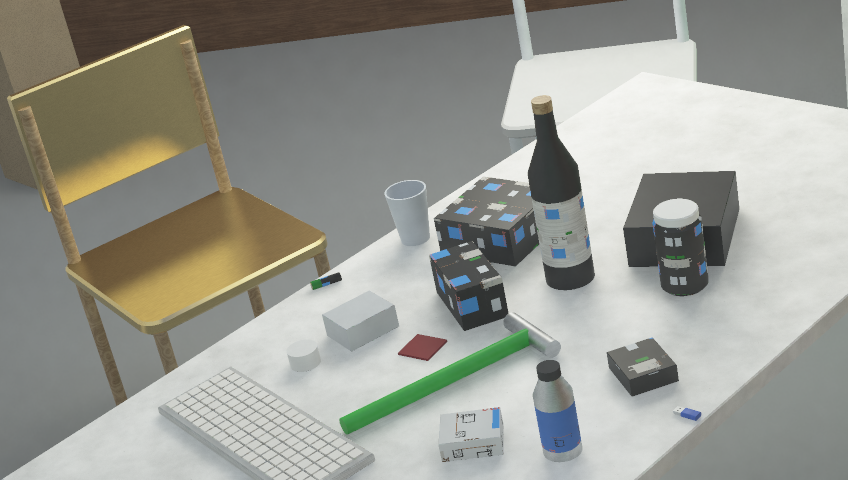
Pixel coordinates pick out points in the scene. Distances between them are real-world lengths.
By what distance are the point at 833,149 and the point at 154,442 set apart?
1.217m

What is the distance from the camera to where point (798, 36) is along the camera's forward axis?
190.48 inches

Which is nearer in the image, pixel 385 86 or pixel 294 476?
pixel 294 476

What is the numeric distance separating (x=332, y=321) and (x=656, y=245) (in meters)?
0.494

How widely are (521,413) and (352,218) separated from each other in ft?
7.337

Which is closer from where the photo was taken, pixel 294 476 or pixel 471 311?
pixel 294 476

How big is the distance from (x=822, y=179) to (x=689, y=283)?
39.3cm

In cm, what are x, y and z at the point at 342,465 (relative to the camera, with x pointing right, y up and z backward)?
(-10.7, -29.6, -206.6)

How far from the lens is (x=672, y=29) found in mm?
5076

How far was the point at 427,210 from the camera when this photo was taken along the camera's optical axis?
8.494ft

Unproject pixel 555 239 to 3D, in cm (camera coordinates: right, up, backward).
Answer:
(19.6, 0.1, -234.3)

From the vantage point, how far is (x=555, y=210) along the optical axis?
2318 millimetres

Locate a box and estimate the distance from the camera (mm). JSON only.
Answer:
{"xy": [471, 434], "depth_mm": 2051}

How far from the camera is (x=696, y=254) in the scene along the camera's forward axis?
2.272 m

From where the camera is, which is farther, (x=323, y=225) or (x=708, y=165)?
(x=323, y=225)

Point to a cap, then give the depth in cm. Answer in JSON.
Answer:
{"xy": [303, 355], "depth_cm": 230.7}

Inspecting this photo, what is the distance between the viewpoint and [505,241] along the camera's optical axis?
2.460m

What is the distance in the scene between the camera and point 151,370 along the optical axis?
3801mm

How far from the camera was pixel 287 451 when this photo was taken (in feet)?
6.945
